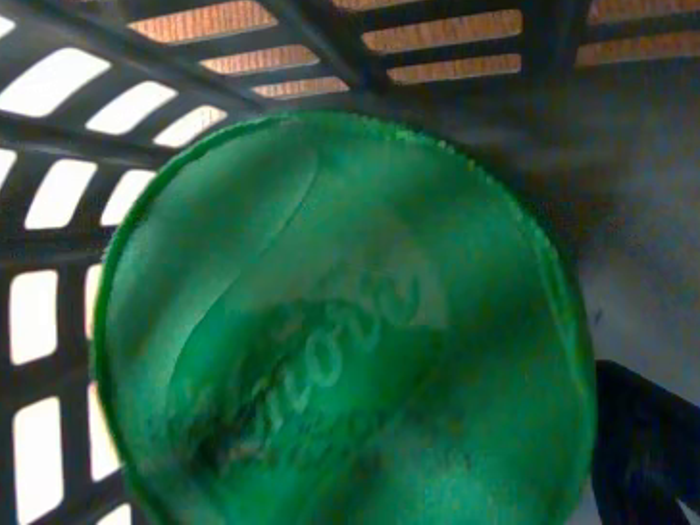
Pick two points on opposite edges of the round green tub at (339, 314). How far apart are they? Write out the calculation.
Real size ≈ 6.5 cm
Opposite edges: (95, 317), (585, 317)
Size in the image = 585 − 95 = 490 px
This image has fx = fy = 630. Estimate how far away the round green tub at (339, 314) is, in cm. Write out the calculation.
Depth = focal length × real size ÷ size in the image = 630 × 6.5 ÷ 490 = 8.4 cm
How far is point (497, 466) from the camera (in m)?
0.071
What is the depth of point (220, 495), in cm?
8.3
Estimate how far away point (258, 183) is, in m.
0.081
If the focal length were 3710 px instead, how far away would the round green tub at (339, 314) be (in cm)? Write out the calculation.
Depth = focal length × real size ÷ size in the image = 3710 × 6.5 ÷ 490 = 49.2 cm
